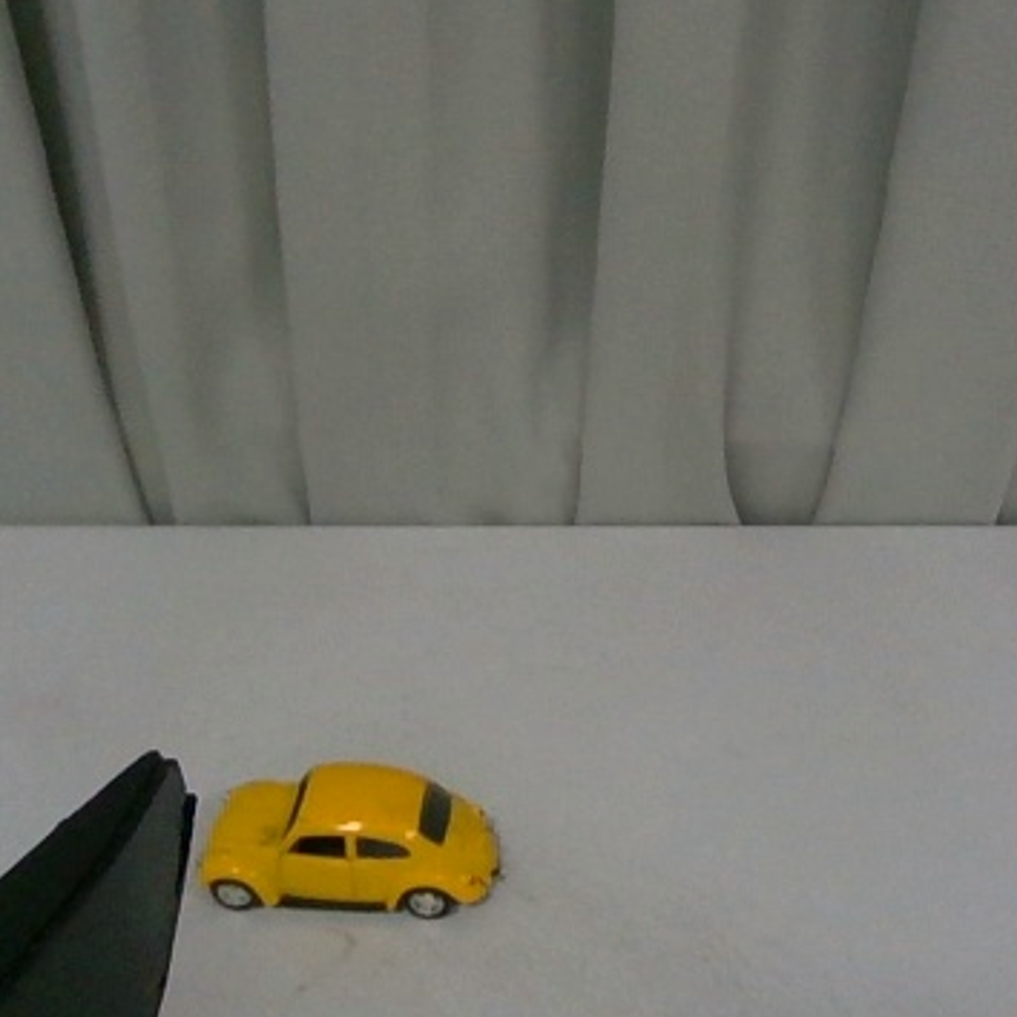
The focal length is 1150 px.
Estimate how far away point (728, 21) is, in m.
0.430
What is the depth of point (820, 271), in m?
0.512
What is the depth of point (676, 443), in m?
0.549
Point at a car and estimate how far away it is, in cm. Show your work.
Location: (363, 834)
Edge pixels: (212, 832), (499, 845)
Size in the image = √((499 - 212)² + (845 - 832)²) = 287 px
Physical size ≈ 10.0 cm
Depth = focal length × physical size / size in the image = 1150 × 10.0 / 287 = 40.1 cm
